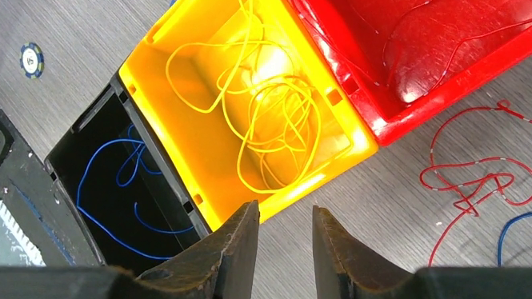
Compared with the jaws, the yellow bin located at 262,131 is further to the left in the image.
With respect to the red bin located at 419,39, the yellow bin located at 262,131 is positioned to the left in the frame.
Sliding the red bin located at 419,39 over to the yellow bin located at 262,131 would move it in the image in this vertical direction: down.
